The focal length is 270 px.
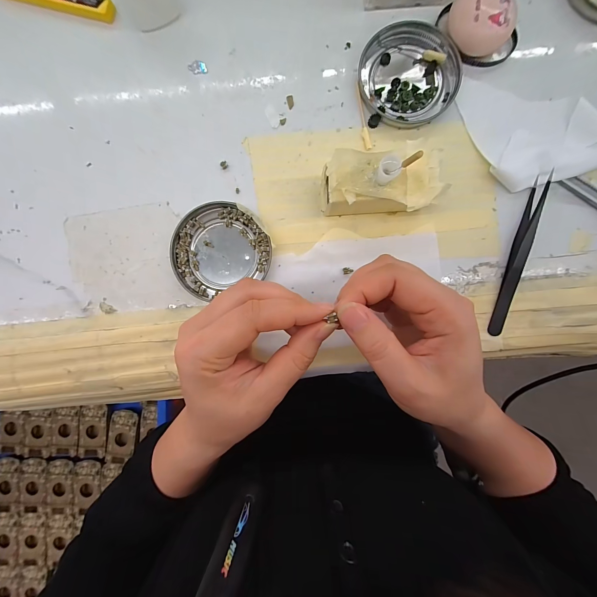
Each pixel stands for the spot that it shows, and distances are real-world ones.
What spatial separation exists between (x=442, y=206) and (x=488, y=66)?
0.12 m

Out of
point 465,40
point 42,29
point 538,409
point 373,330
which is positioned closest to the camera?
point 373,330

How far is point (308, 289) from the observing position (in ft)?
0.74

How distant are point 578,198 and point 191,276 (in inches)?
12.57

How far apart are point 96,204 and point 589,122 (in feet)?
1.33

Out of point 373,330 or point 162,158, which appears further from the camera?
point 162,158

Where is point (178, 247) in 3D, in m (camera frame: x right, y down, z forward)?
(-0.098, -0.042, 0.221)

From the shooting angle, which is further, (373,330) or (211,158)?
(211,158)

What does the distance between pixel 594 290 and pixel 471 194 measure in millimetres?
123

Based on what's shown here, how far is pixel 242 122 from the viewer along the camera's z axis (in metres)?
0.23

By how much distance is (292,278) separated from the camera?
8.84 inches

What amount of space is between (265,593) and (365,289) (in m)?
0.17

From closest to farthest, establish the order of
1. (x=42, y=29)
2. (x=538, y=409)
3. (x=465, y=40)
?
(x=465, y=40), (x=42, y=29), (x=538, y=409)

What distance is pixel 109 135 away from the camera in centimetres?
22.9

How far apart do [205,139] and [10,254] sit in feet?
0.63

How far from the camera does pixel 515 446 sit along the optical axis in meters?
0.22

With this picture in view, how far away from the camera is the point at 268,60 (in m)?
0.23

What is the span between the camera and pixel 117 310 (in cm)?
22.8

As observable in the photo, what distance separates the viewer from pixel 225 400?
150 millimetres

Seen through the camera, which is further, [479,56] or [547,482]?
[547,482]

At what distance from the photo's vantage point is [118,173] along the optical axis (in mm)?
229

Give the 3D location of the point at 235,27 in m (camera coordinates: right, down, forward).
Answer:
(-0.052, -0.226, 0.225)

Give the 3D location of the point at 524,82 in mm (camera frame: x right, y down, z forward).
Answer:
(185, -177, 221)
